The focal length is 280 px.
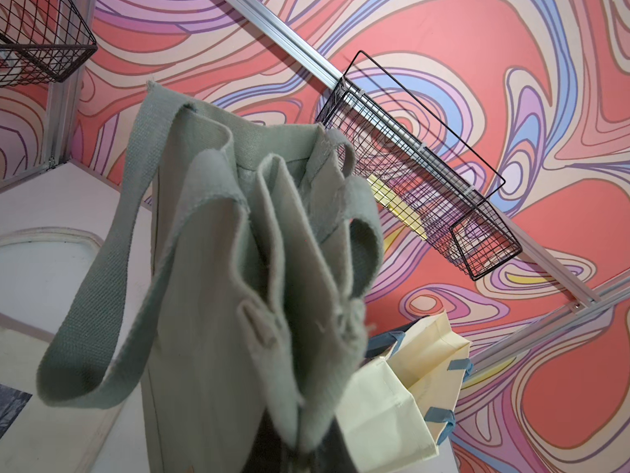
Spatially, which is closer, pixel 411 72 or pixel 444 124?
pixel 411 72

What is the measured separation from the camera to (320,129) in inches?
5.18

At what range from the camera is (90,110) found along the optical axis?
53.9 cm

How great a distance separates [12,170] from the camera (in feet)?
1.623

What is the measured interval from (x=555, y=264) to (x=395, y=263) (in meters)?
0.339

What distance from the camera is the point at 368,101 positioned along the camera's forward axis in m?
0.499

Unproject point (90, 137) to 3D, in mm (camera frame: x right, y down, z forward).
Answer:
(-491, -203, 565)

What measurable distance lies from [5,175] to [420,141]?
2.590 feet

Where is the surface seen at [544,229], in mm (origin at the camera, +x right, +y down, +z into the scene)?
(508, -15, 655)

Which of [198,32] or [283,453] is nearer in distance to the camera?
[283,453]

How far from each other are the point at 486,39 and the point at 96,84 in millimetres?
729

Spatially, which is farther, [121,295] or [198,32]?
[198,32]

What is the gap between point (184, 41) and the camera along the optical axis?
48.4 centimetres

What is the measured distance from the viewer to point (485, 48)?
0.493 meters

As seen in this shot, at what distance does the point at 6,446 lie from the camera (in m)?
0.285

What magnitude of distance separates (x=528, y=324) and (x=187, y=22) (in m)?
1.038

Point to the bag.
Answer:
(240,286)

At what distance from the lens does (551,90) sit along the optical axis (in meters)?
0.524
